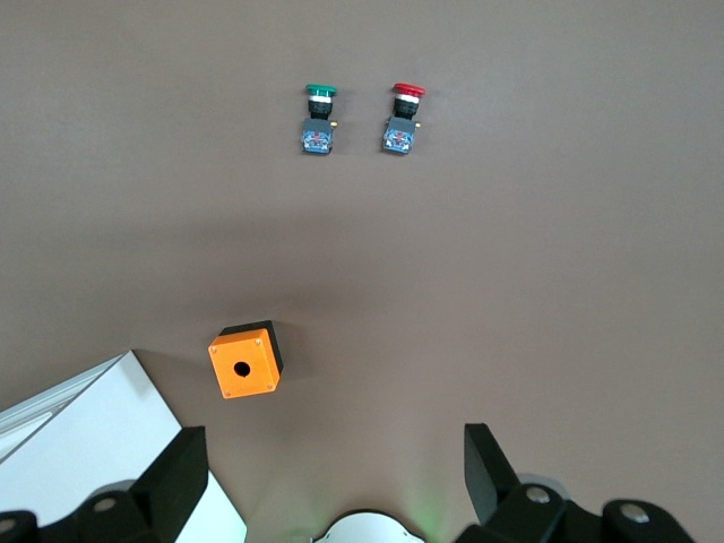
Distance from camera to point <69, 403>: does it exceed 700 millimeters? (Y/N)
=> N
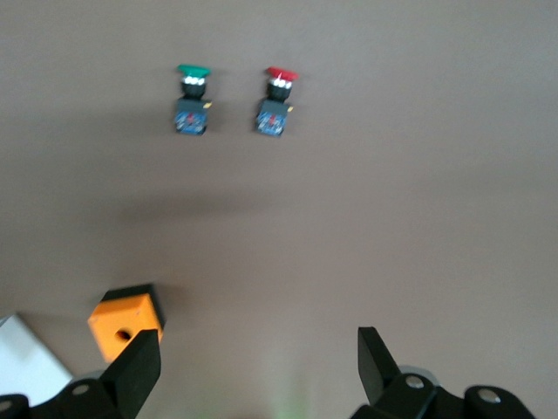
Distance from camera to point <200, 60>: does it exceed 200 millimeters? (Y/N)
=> Y
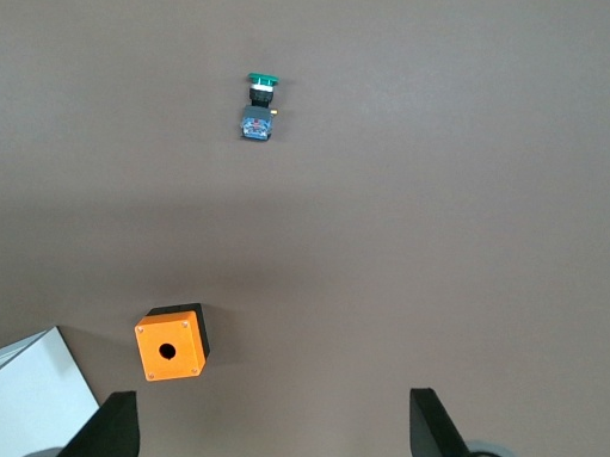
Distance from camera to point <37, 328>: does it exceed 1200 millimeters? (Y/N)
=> N
